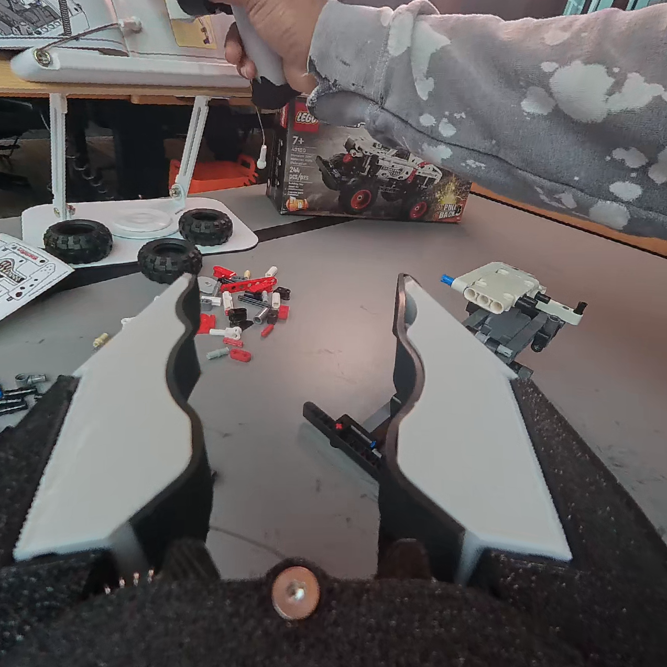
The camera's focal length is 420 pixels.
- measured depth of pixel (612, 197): 285 millimetres
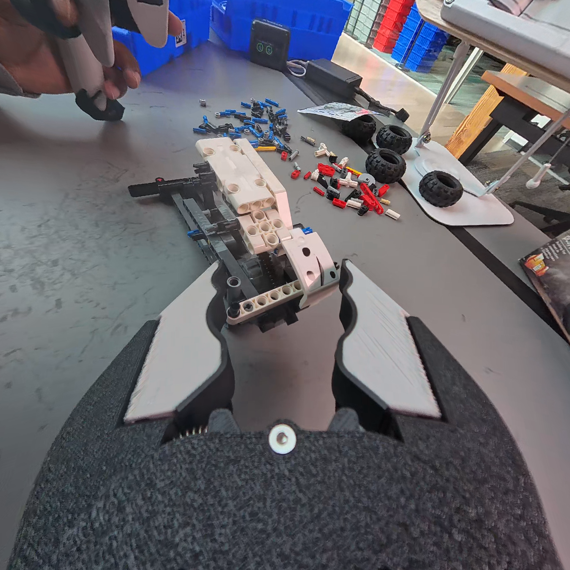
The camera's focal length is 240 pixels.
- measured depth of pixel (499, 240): 324 millimetres
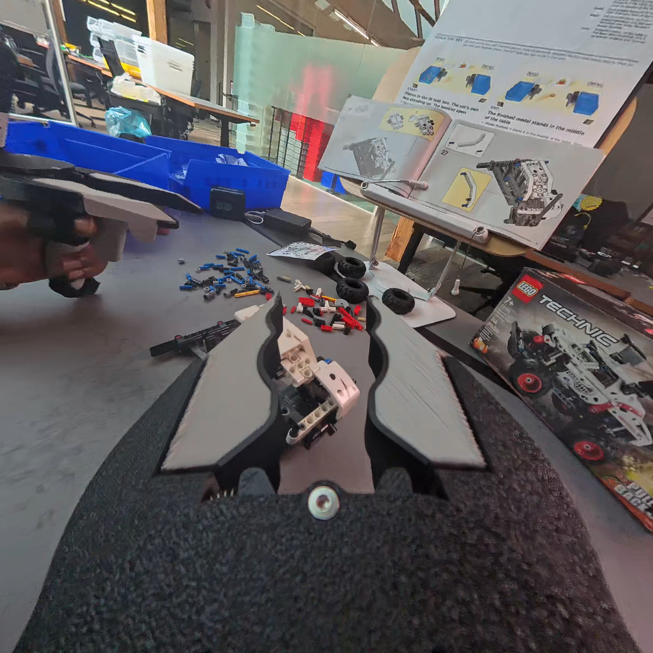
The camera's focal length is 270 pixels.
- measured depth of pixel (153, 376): 259 millimetres
